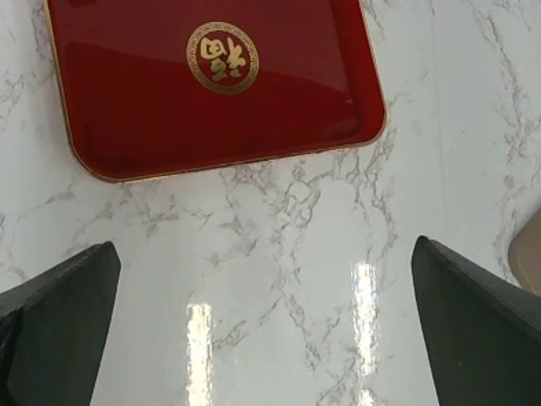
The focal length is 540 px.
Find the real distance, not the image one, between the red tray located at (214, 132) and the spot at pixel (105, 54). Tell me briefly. Around 9 cm, point to point.
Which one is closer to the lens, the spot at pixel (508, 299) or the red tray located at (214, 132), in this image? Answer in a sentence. It looks like the spot at pixel (508, 299) is nearer.
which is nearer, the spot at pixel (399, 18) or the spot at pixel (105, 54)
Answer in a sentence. It's the spot at pixel (105, 54).
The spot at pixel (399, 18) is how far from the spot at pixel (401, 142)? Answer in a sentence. That's roughly 11 cm.
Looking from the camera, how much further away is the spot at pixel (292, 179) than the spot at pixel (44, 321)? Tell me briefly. Approximately 30 cm.
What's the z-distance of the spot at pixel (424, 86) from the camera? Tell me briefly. Roughly 47 cm.
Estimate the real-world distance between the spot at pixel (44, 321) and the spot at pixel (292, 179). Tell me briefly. Around 31 cm.
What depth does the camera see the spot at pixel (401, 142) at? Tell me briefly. Looks like 45 cm.
